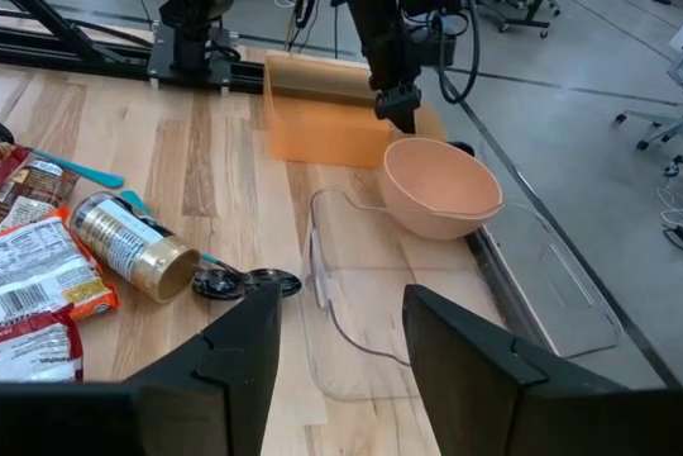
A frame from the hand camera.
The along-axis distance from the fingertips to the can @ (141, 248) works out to 0.233 m.
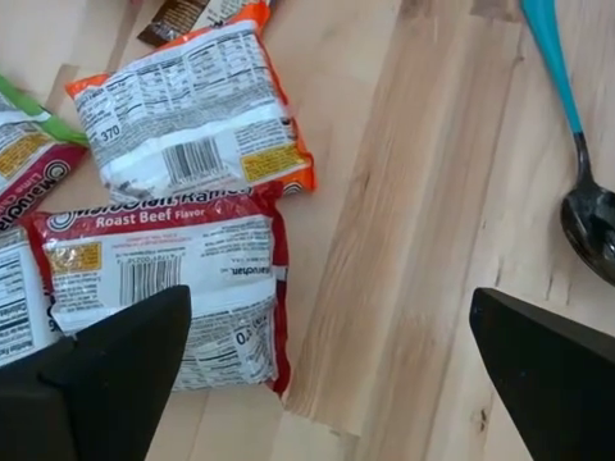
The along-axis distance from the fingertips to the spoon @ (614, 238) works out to 0.094 m.
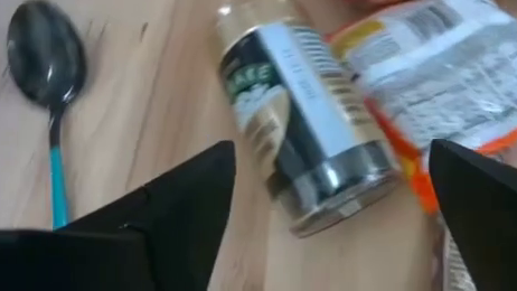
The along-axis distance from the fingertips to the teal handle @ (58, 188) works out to 0.058 m.
